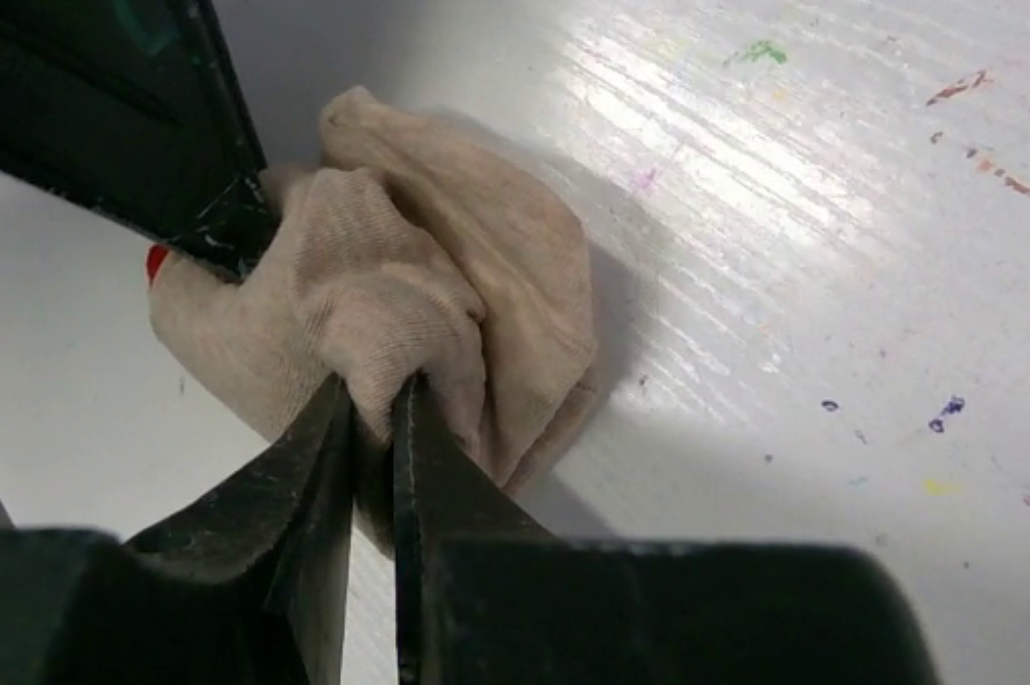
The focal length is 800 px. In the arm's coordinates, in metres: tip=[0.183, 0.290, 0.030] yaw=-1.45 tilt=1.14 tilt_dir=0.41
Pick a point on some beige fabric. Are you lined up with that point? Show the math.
Beige fabric: at (419, 257)
Spot straight below the gripper: (443, 400)
Offset right in the picture ≈ 0.008 m (measured in the arm's xy plane; from this camera angle, the point appears left of the landing spot)
Offset up in the picture ≈ 0.025 m
Picture right, in the arm's axes = (cos(yaw), sin(yaw)) = (cos(-1.45), sin(-1.45)) = (0.121, -0.993)
Picture up, in the arm's axes = (-sin(yaw), cos(yaw)) = (0.993, 0.121)
Move = offset right · picture right + offset up · picture up = 0.008 · (0.121, -0.993) + 0.025 · (0.993, 0.121) = (0.026, -0.005) m
New position = tip + move = (0.183, 0.290) + (0.026, -0.005) = (0.209, 0.285) m
Distance to move = √(0.026² + (-0.005)²) = 0.026 m
Lined up (within 0.02 m)? 0.026 ≥ 0.02, so no
